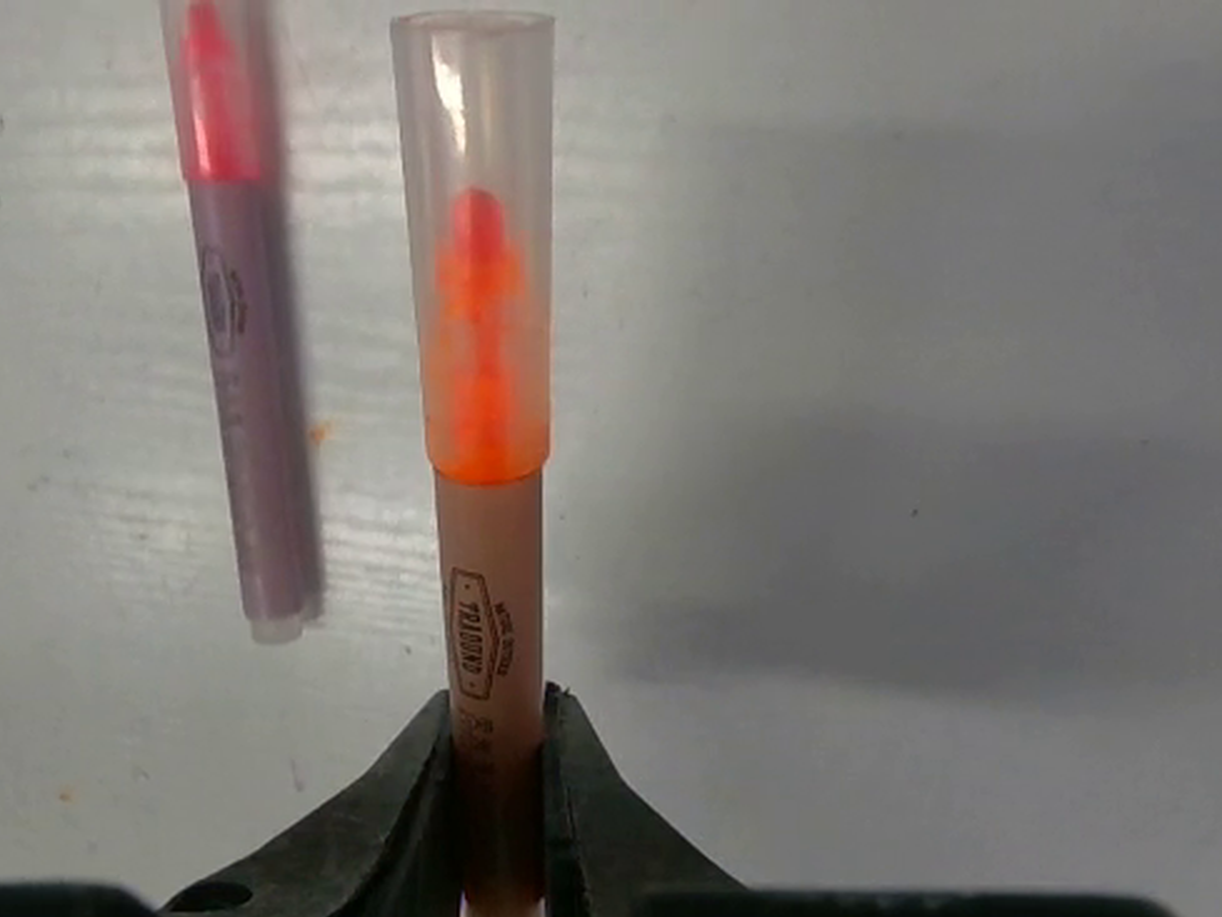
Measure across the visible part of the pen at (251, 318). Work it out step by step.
Real span: about 1.4 cm
Edges: (205, 323), (289, 314)
Span in the image = sqrt((289 - 205)^2 + (323 - 314)^2) = 84 px
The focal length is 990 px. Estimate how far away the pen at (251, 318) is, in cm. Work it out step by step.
Depth = focal length * real span / span in the image = 990 * 1.4 / 84 = 16.5 cm
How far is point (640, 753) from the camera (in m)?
0.185
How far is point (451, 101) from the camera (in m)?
0.077
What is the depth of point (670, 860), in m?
0.085
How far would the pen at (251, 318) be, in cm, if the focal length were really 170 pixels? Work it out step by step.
Depth = focal length * real span / span in the image = 170 * 1.4 / 84 = 2.8 cm
